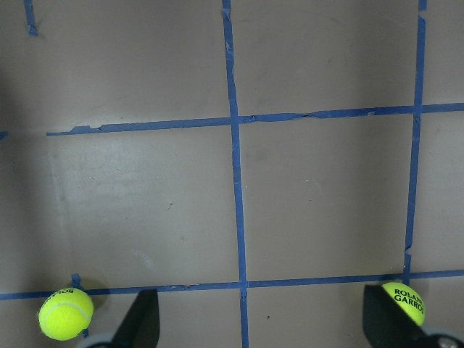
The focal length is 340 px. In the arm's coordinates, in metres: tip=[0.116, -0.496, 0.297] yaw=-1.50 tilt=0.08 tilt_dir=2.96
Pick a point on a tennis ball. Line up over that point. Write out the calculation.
Tennis ball: pixel (65, 315)
Where the gripper would land: (247, 180)
Error right in the image ≈ -0.240 m
Error up in the image ≈ -0.167 m
Image right, in the arm's axes = (cos(yaw), sin(yaw)) = (cos(-1.50), sin(-1.50)) = (0.071, -0.997)
Image up, in the arm's axes = (-sin(yaw), cos(yaw)) = (0.997, 0.071)
Move = error right × image right + error up × image up = -0.240 × (0.071, -0.997) + (-0.167) × (0.997, 0.071) = (-0.184, 0.227) m
Target = tip + move = (0.116, -0.496) + (-0.184, 0.227) = (-0.068, -0.269) m
Length of the move = √((-0.184)² + 0.227²) = 0.292 m
Lined up before the move (within 0.02 m)? 0.292 ≥ 0.02, so no
